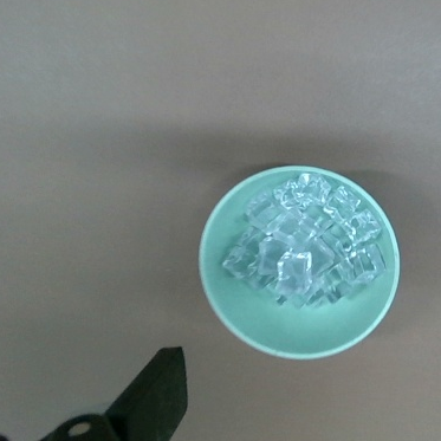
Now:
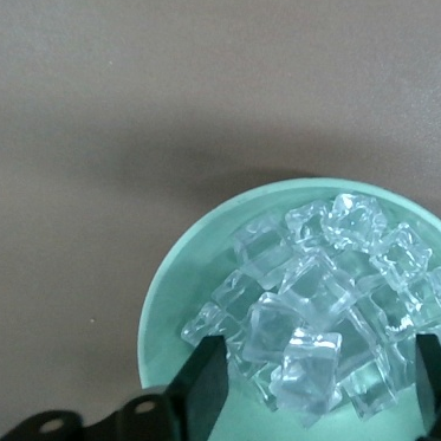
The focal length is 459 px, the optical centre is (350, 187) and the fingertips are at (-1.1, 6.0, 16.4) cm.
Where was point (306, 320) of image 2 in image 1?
[291, 247]
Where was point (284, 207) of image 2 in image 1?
[272, 185]
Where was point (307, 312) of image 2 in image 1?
[292, 243]
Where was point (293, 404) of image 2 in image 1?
[288, 293]
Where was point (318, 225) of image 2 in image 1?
[291, 193]
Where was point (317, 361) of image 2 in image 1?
[296, 265]
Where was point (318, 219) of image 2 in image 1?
[291, 190]
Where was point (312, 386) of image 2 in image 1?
[297, 281]
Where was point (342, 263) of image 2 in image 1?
[309, 214]
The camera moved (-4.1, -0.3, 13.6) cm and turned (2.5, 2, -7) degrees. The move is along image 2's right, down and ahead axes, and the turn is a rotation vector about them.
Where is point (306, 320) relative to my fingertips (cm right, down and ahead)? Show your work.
Same point in image 1: (291, 247)
Lens distortion: small
With the camera's turn undone = (291, 247) rotated by (-2.5, -2, 7) degrees = (266, 259)
Shift in y = 259 − 320 = -61 px
Pixels from centre = 259 − 187 = 72 px
Depth = (focal length × move down − pixels from centre × move ahead) ÷ shift = (459 × (-0.3) − 72 × 13.6) ÷ (-61) = (-137.7 − 979.2) ÷ (-61) = -1116.9 ÷ (-61) = 18.3 cm
Right of the camera = (x − centre x) × depth ÷ focal length = (306 − 350) × 18.3 ÷ 459 = -1.8 cm
Down from the camera = (y − centre y) × depth ÷ focal length = (320 − 187) × 18.3 ÷ 459 = 5.3 cm
From the fingertips = (right, down, depth) − fingertips = (-1.8, 5.3, 18.3) − (-1.1, 6.0, 16.4) = (-0.7, -0.7, 1.9) cm
Would the fingertips close on that exact spot? no
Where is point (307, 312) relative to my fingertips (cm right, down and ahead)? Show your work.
Same point in image 1: (292, 243)
Lens distortion: small
With the camera's turn undone = (292, 243) rotated by (-2.5, -2, 7) degrees = (268, 255)
Shift in y = 255 − 312 = -57 px
Pixels from centre = 255 − 187 = 68 px
Depth = (focal length × move down − pixels from centre × move ahead) ÷ shift = (459 × (-0.3) − 68 × 13.6) ÷ (-57) = (-137.7 − 924.8) ÷ (-57) = -1062.5 ÷ (-57) = 18.6 cm
Right of the camera = (x − centre x) × depth ÷ focal length = (307 − 350) × 18.6 ÷ 459 = -1.7 cm
Down from the camera = (y − centre y) × depth ÷ focal length = (312 − 187) × 18.6 ÷ 459 = 5.1 cm
From the fingertips = (right, down, depth) − fingertips = (-1.7, 5.1, 18.6) − (-1.1, 6.0, 16.4) = (-0.6, -0.9, 2.2) cm
Would the fingertips close on that exact spot? no
